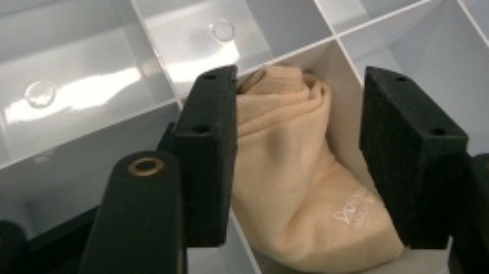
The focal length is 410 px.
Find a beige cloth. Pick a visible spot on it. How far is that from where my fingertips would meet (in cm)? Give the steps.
Where the fingertips would meet: at (295, 105), depth ≈ 11.4 cm
Beige cloth: at (314, 220), depth ≈ 13.7 cm
Ahead = object depth - fingertip depth = 13.7 - 11.4 = 2.3 cm
Right of the fingertips ≈ 0.8 cm
Down from the fingertips ≈ 4.0 cm
Straight-line distance = √(ahead² + right² + down²) = √(2.3² + 0.8² + 4.0²) = 4.7 cm
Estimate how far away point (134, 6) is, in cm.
13.8
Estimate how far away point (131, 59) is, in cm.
18.5
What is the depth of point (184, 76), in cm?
18.7
